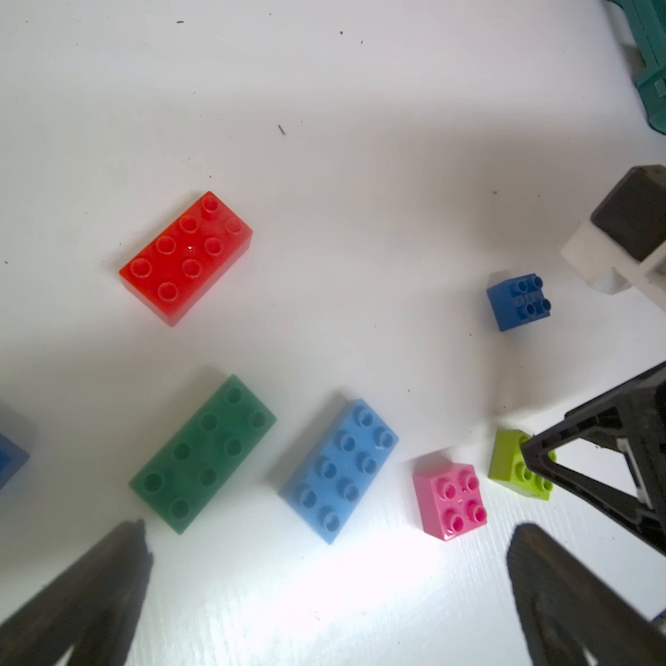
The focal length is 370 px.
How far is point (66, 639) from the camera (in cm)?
6.7
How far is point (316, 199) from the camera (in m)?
0.24
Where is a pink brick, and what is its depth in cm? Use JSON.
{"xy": [447, 489], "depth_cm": 21.3}
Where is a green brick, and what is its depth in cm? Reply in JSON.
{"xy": [188, 470], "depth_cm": 16.8}
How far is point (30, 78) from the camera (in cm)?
20.1
